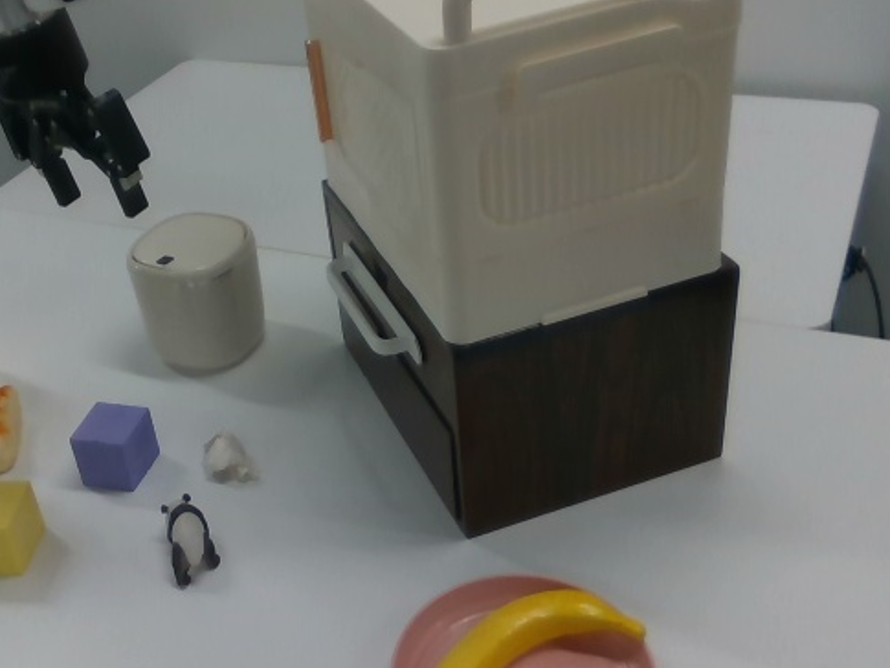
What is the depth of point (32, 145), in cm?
91.5
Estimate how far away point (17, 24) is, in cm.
82.1
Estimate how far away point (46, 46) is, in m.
0.831
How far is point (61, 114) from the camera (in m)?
0.869
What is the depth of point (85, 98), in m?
0.863
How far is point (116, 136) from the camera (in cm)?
84.7
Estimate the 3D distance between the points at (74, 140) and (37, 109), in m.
0.047
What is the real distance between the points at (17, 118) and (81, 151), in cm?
8.8
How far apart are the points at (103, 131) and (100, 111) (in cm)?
1.6
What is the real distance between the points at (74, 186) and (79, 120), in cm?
11.3
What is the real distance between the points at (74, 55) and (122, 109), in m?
0.055
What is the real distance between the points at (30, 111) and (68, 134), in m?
0.051
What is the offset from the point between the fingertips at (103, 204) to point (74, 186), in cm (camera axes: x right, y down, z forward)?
-3.1, -1.9, 2.7
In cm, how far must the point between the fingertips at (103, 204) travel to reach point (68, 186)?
4.5
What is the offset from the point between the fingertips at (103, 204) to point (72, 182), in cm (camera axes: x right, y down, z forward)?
-3.2, -2.2, 2.6
